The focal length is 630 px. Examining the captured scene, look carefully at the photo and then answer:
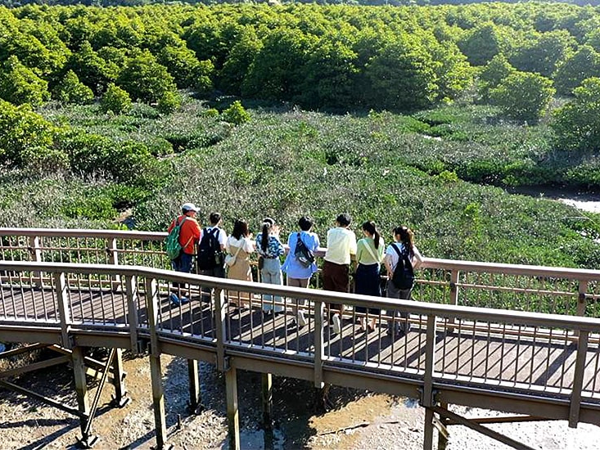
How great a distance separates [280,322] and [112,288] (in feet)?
8.20

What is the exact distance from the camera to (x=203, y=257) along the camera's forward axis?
8455mm

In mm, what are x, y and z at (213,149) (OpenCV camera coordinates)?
(-3362, -2933, 24433)

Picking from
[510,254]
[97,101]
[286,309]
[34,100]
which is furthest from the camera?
[97,101]

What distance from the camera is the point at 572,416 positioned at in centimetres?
631

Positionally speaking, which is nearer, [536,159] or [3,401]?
[3,401]

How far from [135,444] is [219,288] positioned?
3.64 m

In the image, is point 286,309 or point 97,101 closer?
point 286,309

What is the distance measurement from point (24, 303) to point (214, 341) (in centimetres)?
313

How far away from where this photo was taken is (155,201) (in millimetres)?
17956

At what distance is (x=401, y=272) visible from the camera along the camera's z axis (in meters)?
7.58

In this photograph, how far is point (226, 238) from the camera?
849 cm

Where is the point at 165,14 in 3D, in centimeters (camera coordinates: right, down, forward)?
(-1354, -2125, 6354)

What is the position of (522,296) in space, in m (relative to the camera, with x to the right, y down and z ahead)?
(4.42, 1.42, 12.58)

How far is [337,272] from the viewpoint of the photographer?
8.06m

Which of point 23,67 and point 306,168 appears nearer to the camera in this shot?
point 306,168

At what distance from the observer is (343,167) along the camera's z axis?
22.0m

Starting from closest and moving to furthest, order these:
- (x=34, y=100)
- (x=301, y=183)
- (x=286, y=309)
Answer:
(x=286, y=309), (x=301, y=183), (x=34, y=100)

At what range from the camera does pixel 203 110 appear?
116 feet

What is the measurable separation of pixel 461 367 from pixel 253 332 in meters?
2.54

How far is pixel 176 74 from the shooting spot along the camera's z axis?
145ft

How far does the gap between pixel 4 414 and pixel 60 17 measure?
5502cm

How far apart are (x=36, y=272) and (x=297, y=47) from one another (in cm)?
3357
